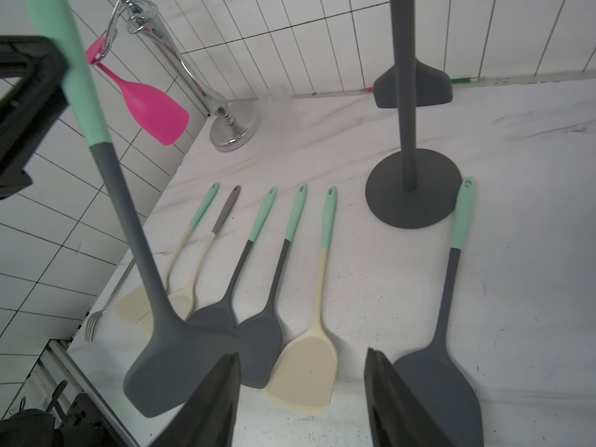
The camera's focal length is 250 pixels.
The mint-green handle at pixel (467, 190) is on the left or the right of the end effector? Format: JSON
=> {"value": "right"}
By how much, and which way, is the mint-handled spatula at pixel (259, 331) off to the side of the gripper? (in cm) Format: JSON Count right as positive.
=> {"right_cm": -6.5}
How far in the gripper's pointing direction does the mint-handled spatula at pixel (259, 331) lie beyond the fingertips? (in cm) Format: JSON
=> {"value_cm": 21.0}
